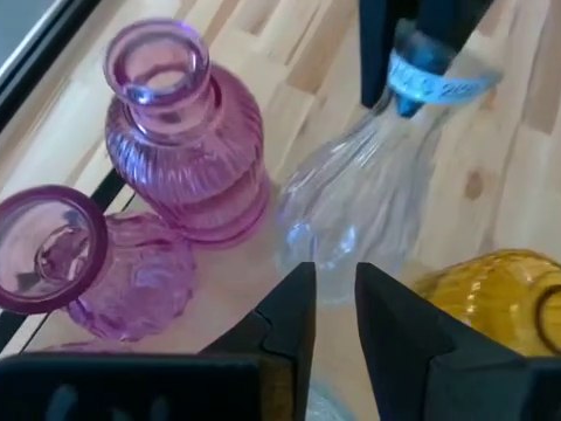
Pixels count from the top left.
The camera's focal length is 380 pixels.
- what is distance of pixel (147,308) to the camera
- 167 millimeters
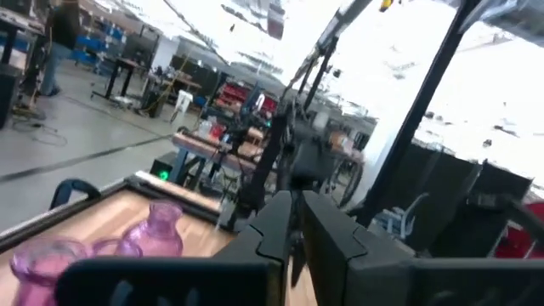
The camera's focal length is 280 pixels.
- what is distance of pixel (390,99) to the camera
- 4908 millimeters
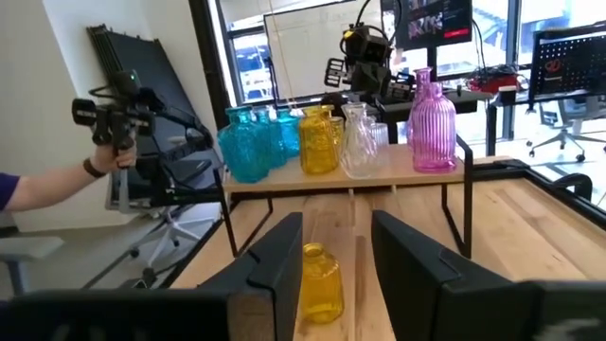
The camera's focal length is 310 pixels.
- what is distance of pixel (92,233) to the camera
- 2802 millimeters
